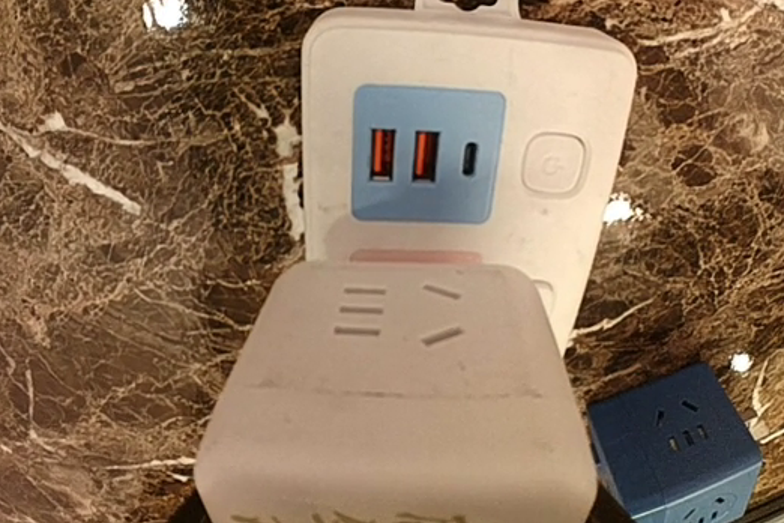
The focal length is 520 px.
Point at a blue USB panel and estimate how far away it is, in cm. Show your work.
Pixel: (427, 155)
Edges: (353, 152), (497, 157)
Span in pixels = √((497 − 353)² + (157 − 152)²) = 144 px
Actual span ≈ 3.3 cm
Depth = focal length × actual span / span in pixels = 520 × 3.3 / 144 = 11.9 cm
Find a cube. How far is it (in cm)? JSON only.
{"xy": [400, 418], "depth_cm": 6.5}
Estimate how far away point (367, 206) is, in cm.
12.3
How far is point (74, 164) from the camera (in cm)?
14.9
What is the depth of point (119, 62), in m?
0.13
